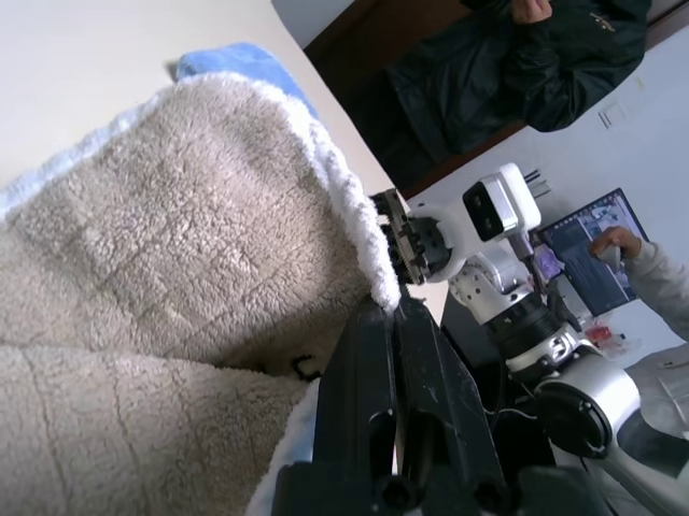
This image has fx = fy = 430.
<question>Which one is less deep in the scene, the spot at pixel column 679, row 229 or the spot at pixel column 433, row 233?
(A) the spot at pixel column 679, row 229
(B) the spot at pixel column 433, row 233</question>
<answer>B</answer>
<question>The spot at pixel column 488, row 303 and the spot at pixel column 677, row 180: which one is nearer to the camera?
(A) the spot at pixel column 677, row 180
(B) the spot at pixel column 488, row 303</question>
<answer>B</answer>
<question>Quick one: depth of the spot at pixel column 539, row 165?
(A) 349.5 centimeters
(B) 246.0 centimeters
(C) 173.1 centimeters</question>
<answer>C</answer>
<question>What depth would a depth sensor at the camera report for the spot at pixel column 396, row 213?
(A) 286.7 centimeters
(B) 140.6 centimeters
(C) 33.8 centimeters
(D) 68.9 centimeters</question>
<answer>C</answer>
<question>I'd like the distance from the camera to the spot at pixel column 642, row 446.
(A) 33.8 centimeters
(B) 23.7 centimeters</question>
<answer>A</answer>
<question>How far does the spot at pixel column 642, row 446 sit from the spot at pixel column 488, row 303?
(A) 30.3 centimeters
(B) 16.2 centimeters</question>
<answer>B</answer>
